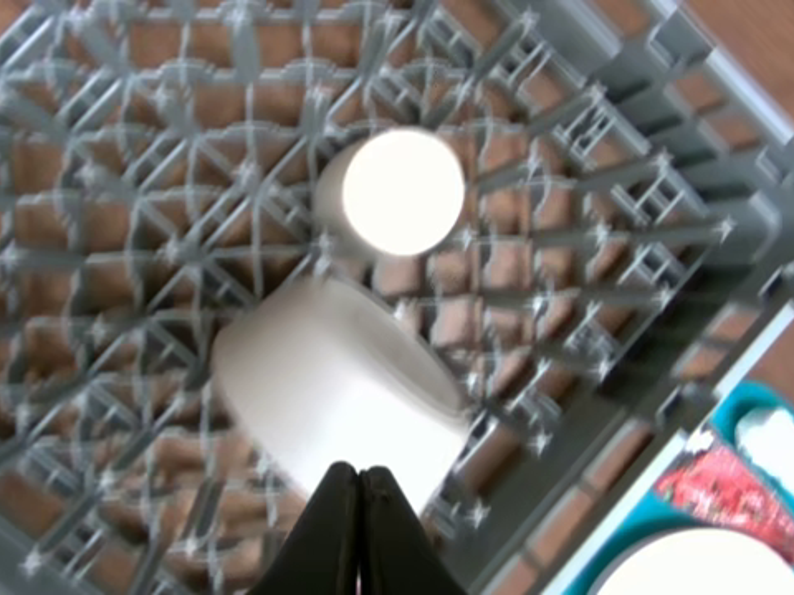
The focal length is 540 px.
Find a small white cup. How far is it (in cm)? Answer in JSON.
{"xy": [338, 390], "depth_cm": 18.9}
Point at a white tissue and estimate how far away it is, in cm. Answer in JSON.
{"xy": [779, 447], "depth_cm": 38.3}
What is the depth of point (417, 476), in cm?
19.9
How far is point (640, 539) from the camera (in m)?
0.398
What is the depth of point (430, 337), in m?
0.367
